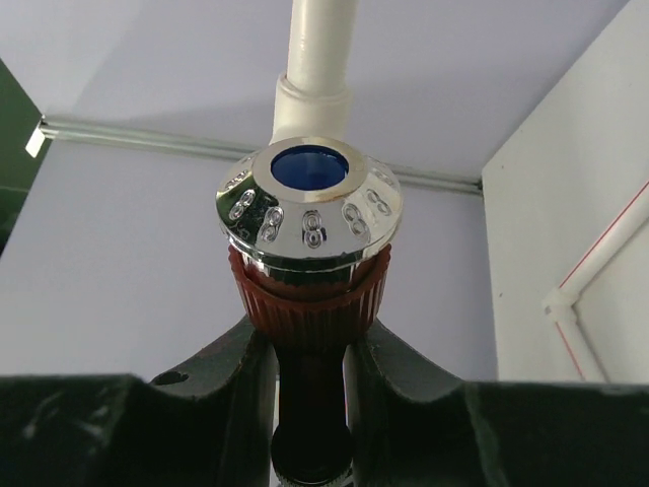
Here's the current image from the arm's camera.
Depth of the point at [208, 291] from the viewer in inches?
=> 30.1
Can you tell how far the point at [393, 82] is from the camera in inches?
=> 26.4
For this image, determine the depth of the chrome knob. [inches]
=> 3.2
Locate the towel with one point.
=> no towel in view
